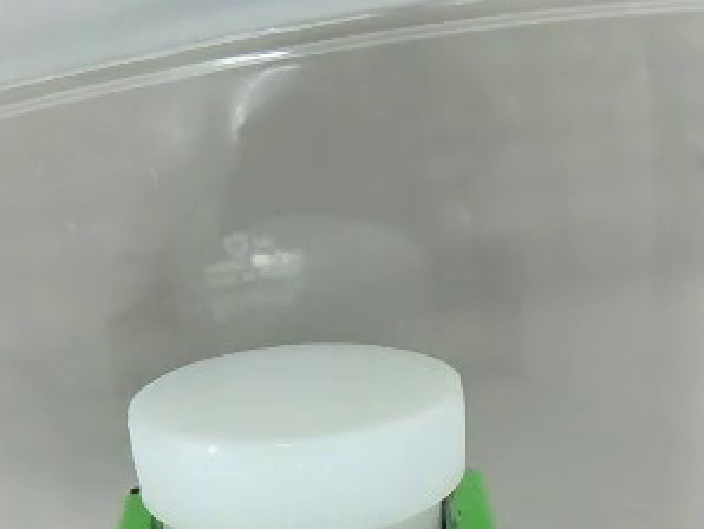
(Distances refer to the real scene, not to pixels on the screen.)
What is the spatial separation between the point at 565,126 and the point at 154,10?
0.10 metres

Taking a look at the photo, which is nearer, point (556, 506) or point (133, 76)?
point (133, 76)

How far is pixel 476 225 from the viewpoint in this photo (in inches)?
6.07

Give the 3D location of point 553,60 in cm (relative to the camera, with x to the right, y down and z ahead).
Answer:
(3.5, -3.6, 14.5)

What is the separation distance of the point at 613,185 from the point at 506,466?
0.06 metres

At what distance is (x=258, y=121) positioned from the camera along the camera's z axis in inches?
5.75

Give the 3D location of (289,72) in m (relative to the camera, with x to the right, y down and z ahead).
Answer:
(-0.010, -0.033, 0.143)

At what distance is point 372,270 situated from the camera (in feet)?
0.51

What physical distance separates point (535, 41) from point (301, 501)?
0.281 feet

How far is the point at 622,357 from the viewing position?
16.4cm

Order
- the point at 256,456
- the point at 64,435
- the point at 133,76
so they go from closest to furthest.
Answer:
the point at 256,456
the point at 133,76
the point at 64,435

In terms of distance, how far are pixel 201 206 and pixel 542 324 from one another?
67mm

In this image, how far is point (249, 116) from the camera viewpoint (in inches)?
5.73

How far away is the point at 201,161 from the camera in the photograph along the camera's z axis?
14.8 cm

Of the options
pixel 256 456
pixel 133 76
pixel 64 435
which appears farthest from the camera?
pixel 64 435

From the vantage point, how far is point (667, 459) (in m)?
0.17

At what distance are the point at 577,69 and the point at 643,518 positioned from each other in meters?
0.10

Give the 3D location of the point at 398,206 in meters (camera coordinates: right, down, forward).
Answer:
(0.008, -0.010, 0.152)

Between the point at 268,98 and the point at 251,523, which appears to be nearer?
the point at 251,523

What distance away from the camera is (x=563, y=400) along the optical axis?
16.7cm

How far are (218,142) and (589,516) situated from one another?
0.362 feet

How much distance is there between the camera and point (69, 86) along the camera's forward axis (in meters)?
0.14

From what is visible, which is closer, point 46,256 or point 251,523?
point 251,523
